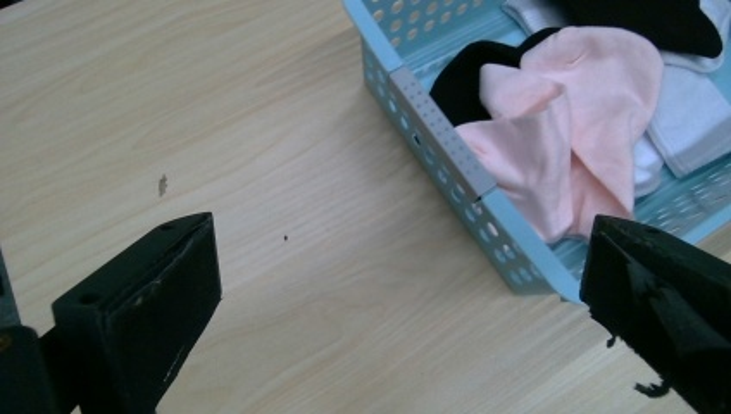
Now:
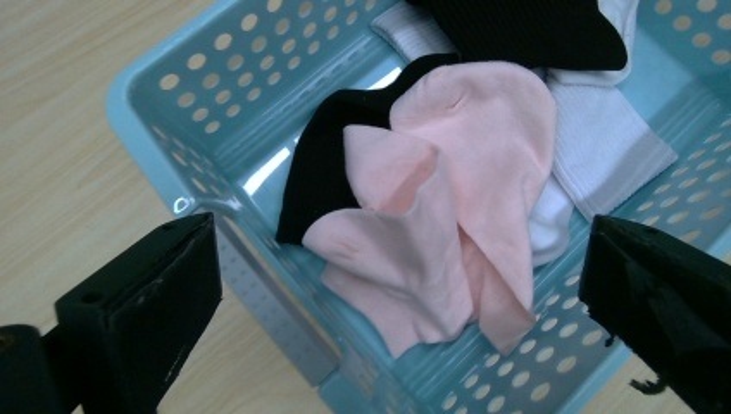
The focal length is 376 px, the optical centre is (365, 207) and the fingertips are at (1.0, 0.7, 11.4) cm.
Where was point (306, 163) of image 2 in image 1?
[441, 95]
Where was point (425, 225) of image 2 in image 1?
[552, 129]
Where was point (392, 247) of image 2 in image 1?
[517, 150]
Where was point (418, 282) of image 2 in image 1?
[536, 178]
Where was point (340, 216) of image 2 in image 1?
[473, 127]
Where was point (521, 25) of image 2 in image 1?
[634, 11]
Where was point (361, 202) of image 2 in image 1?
[494, 115]
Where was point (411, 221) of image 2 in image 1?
[543, 120]
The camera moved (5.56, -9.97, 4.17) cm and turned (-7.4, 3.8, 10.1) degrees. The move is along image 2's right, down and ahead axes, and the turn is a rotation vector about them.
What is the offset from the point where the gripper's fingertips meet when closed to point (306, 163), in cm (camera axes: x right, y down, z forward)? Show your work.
Match in image 1: (441, 95)
Lens distortion: small
Without the rotation = (441, 95) rotated by (7.4, -3.8, -10.1) degrees = (393, 31)
Shift in y = 31 - 163 = -132 px
Pixels from centre = 31 - 207 = -176 px
Depth = (focal length × move down - pixels from centre × move ahead) / shift = (376 × (-9.97) - (-176) × 4.17) / (-132) = (-3748.72 - (-733.92)) / (-132) = -3014.8 / (-132) = 22.8 cm
Right of the camera = (x - centre x) × depth / focal length = (306 - 365) × 22.8 / 376 = -3.6 cm
Down from the camera = (y - centre y) × depth / focal length = (163 - 207) × 22.8 / 376 = -2.7 cm
From the fingertips = (right, down, depth) - fingertips = (-3.6, -2.7, 22.8) - (1.0, 0.7, 11.4) = (-4.6, -3.4, 11.4) cm
Between the fingers? no
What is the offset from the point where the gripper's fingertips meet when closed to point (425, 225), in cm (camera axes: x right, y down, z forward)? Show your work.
Match in image 1: (552, 129)
Lens distortion: small
Without the rotation = (552, 129) rotated by (7.4, -3.8, -10.1) degrees = (508, 50)
Shift in y = 50 - 225 = -175 px
Pixels from centre = 50 - 207 = -157 px
Depth = (focal length × move down - pixels from centre × move ahead) / shift = (376 × (-9.97) - (-157) × 4.17) / (-175) = (-3748.72 - (-654.69)) / (-175) = -3094.03 / (-175) = 17.7 cm
Right of the camera = (x - centre x) × depth / focal length = (425 - 365) × 17.7 / 376 = 2.8 cm
Down from the camera = (y - centre y) × depth / focal length = (225 - 207) × 17.7 / 376 = 0.8 cm
From the fingertips = (right, down, depth) - fingertips = (2.8, 0.8, 17.7) - (1.0, 0.7, 11.4) = (1.8, 0.1, 6.3) cm
Between the fingers? no
